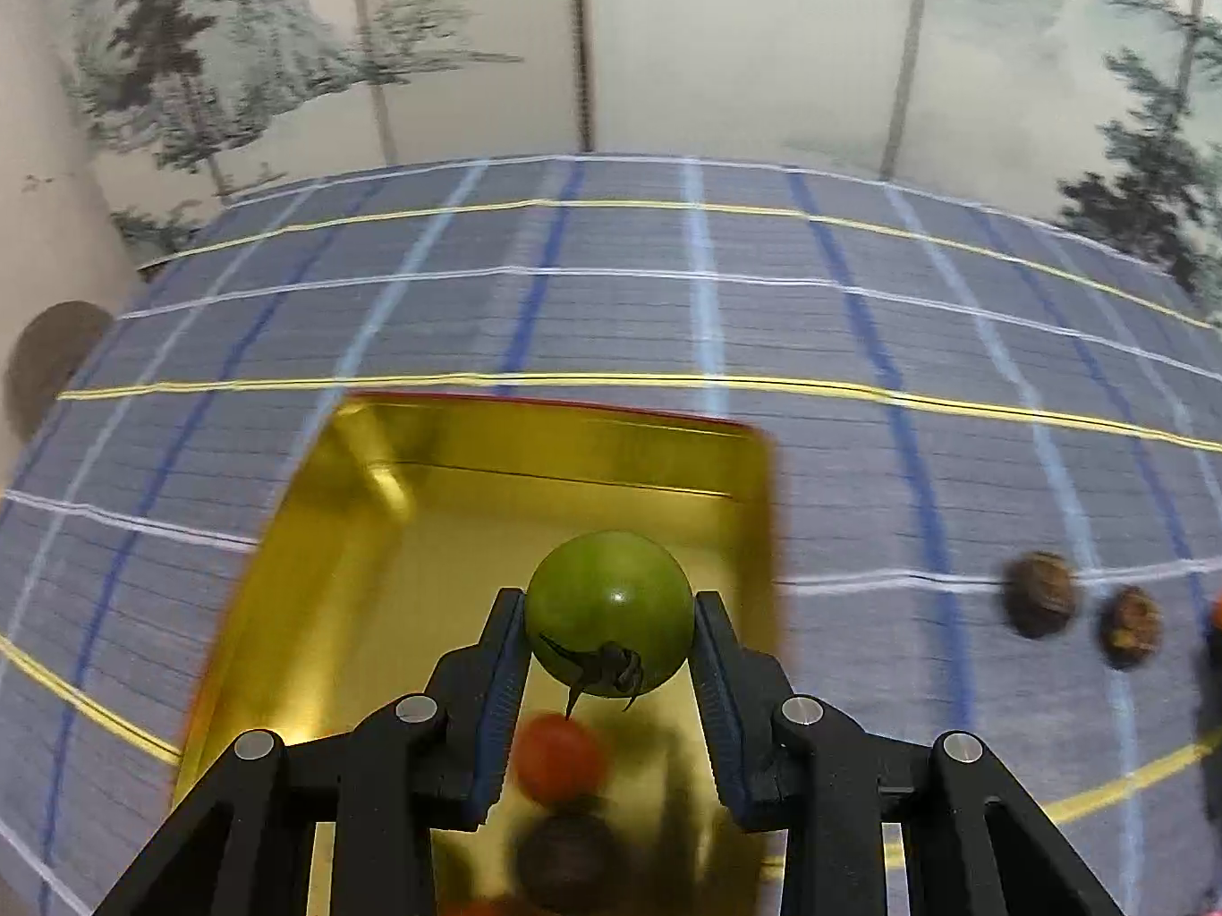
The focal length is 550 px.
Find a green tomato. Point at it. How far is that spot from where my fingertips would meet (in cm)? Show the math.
Where the fingertips would meet: at (604, 604), depth ≈ 13.1 cm
Green tomato: at (609, 613), depth ≈ 10.1 cm
Ahead = object depth - fingertip depth = 10.1 - 13.1 = -3.0 cm
Right of the fingertips ≈ 0.1 cm
Down from the fingertips ≈ -0.6 cm
Straight-line distance = √(ahead² + right² + down²) = √((-3.0)² + 0.1² + (-0.6)²) = 3.1 cm
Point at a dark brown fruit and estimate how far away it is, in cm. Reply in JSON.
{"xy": [569, 863], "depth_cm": 12.6}
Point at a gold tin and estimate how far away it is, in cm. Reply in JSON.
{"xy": [390, 572], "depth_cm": 21.2}
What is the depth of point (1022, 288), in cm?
35.3
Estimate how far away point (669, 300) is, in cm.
32.5
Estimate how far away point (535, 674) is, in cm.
18.7
